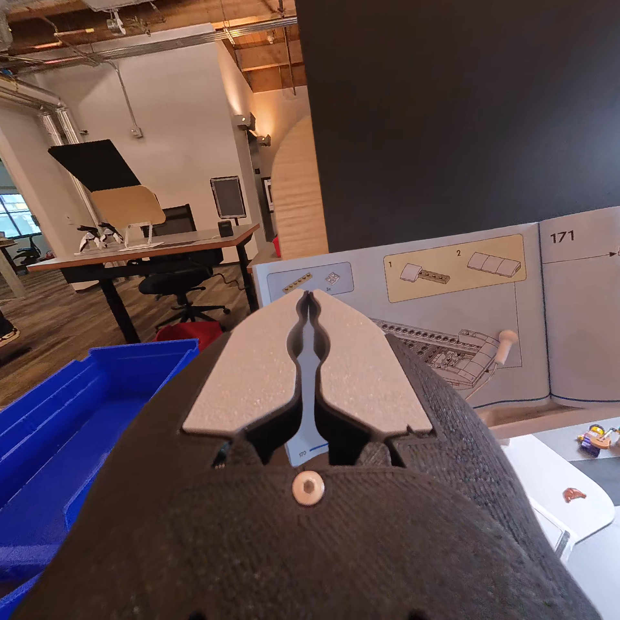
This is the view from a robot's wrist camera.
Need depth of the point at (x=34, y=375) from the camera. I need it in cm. 207.0 centimetres
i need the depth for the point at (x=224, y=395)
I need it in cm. 7.2 centimetres
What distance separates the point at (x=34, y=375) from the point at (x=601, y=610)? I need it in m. 3.068 metres
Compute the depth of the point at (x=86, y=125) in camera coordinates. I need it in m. 3.703 metres
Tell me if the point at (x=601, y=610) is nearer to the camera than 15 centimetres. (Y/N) N
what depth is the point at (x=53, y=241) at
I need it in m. 3.712 metres
